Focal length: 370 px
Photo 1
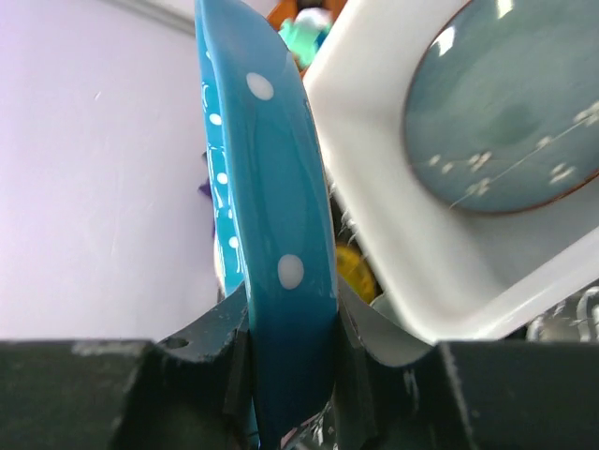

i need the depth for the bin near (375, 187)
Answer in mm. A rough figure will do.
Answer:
In this image, the depth of the bin near (375, 187) is roughly 328 mm.
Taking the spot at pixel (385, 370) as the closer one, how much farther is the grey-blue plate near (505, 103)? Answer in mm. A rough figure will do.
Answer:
The depth offset of the grey-blue plate near (505, 103) relative to the spot at pixel (385, 370) is 282 mm.
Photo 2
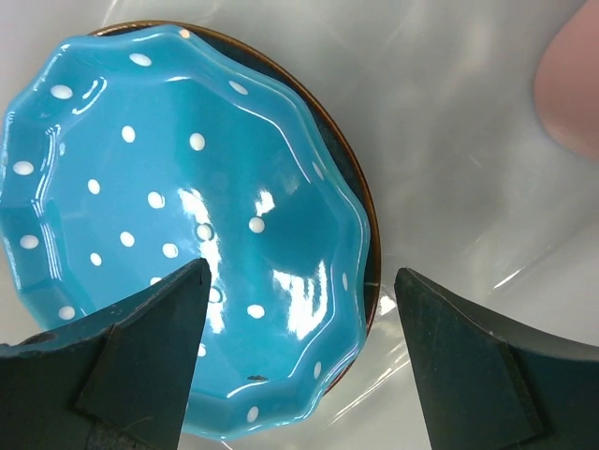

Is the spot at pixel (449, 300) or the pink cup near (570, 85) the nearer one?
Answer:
In the comparison between the spot at pixel (449, 300) and the pink cup near (570, 85), the closer to the camera is the spot at pixel (449, 300).
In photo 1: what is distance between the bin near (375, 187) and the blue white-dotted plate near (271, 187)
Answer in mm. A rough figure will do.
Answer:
Measured in 3D, the distance from the bin near (375, 187) to the blue white-dotted plate near (271, 187) is 248 mm.
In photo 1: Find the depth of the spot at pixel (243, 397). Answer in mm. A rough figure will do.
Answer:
The depth of the spot at pixel (243, 397) is 75 mm.
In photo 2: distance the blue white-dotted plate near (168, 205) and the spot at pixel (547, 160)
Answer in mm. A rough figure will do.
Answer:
The estimated distance from the spot at pixel (547, 160) to the blue white-dotted plate near (168, 205) is 171 mm.
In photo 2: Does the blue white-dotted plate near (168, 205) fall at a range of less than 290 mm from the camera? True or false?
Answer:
True.
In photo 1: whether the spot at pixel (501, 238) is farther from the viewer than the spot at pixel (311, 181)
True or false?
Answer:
True.
